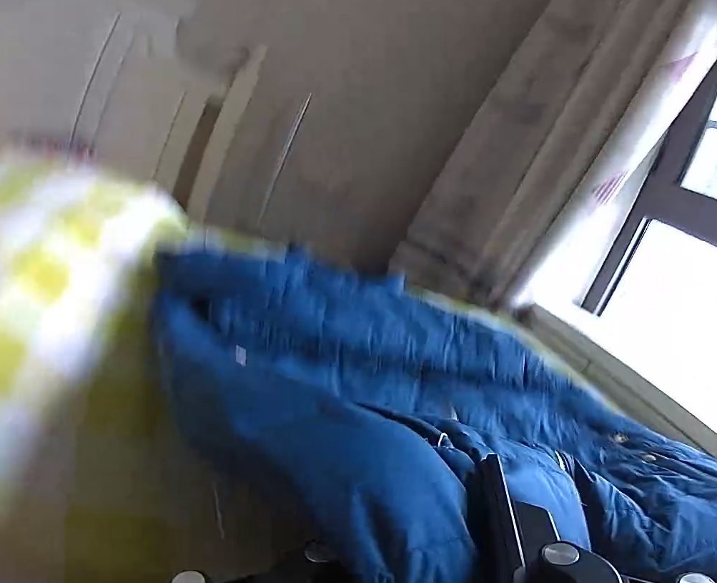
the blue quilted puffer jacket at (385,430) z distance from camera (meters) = 0.107
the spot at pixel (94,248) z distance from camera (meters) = 0.384
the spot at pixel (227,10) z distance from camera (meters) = 1.135
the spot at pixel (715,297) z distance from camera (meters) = 0.944
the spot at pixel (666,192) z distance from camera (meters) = 1.123
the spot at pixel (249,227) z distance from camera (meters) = 1.407
